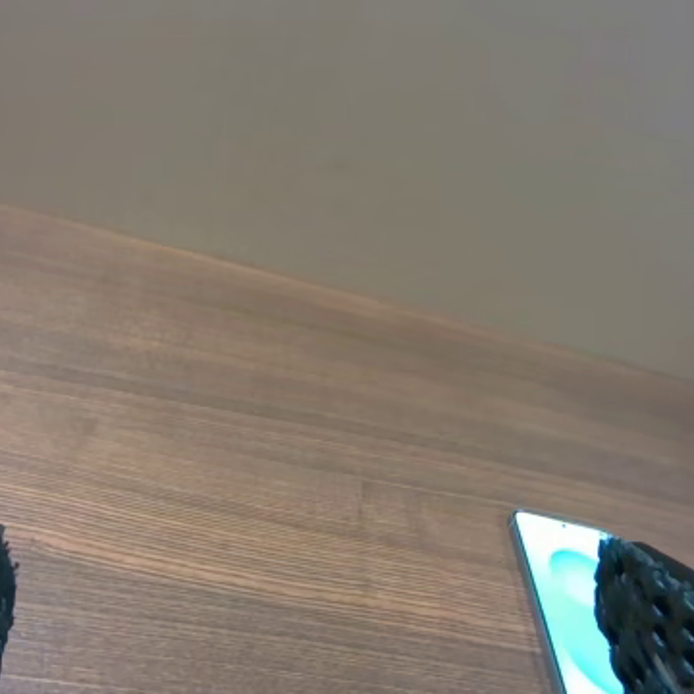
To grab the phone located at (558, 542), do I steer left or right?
Right
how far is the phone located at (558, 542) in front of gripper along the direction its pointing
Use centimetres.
22 centimetres
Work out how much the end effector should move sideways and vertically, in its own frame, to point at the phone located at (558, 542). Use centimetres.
15 centimetres to the right and 20 centimetres down
